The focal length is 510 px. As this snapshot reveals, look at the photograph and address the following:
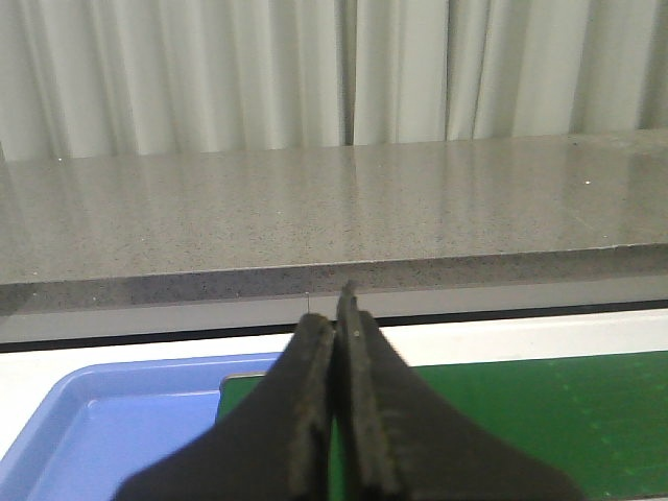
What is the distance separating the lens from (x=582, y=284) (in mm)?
654

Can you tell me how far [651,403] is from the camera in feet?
1.340

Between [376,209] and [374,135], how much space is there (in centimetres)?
48.3

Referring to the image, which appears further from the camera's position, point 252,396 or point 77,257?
point 77,257

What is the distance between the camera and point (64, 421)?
507 mm

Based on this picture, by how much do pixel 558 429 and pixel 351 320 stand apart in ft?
1.157

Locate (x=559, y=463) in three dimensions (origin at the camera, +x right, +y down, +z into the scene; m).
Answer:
(0.159, 0.167, 0.364)

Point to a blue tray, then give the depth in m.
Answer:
[95, 428], 0.508 m

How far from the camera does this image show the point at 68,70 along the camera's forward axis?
1115 millimetres

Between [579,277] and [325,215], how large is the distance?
35.8 cm

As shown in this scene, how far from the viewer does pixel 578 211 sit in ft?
2.400

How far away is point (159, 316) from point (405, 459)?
0.622 meters

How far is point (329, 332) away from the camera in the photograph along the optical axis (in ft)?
0.371

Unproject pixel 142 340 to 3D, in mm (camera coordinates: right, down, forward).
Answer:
(-244, 144, 652)

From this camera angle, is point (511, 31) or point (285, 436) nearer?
point (285, 436)

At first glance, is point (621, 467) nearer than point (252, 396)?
No

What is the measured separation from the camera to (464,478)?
60mm

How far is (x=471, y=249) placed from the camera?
0.635 meters
